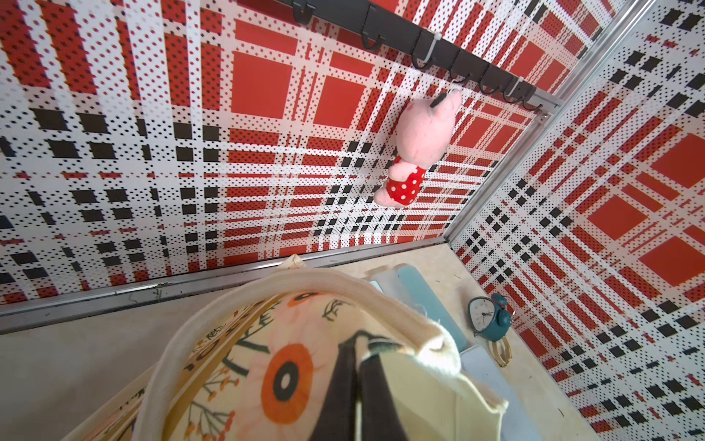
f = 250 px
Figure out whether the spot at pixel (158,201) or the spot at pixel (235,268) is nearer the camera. The spot at pixel (158,201).
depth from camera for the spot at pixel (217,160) About 362 millimeters.
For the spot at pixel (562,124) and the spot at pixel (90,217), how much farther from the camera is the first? About 285 millimeters.
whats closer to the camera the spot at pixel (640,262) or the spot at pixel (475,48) The spot at pixel (475,48).
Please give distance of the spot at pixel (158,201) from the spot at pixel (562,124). About 874 millimeters.
